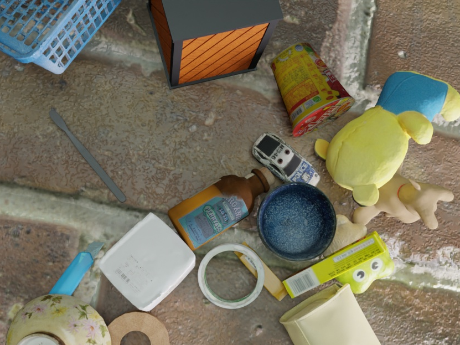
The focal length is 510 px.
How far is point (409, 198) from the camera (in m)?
0.694
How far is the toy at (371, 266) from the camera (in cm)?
75.3
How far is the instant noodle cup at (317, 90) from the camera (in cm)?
75.2
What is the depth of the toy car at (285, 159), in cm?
75.8
